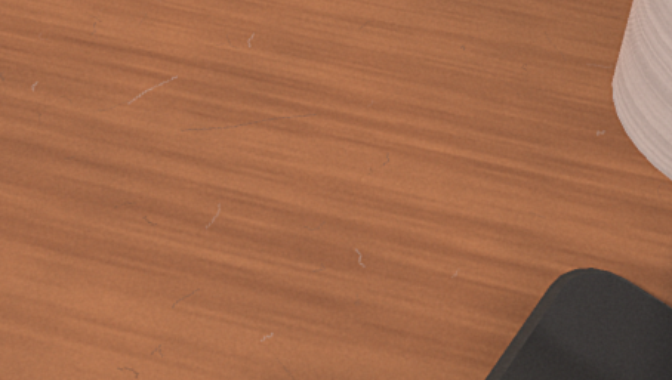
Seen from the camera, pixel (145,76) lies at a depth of 17 cm.
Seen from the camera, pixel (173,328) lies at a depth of 14 cm.
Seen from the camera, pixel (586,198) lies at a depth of 16 cm.
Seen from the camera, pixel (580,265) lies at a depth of 15 cm.
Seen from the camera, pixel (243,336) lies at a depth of 14 cm.
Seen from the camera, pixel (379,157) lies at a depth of 16 cm.
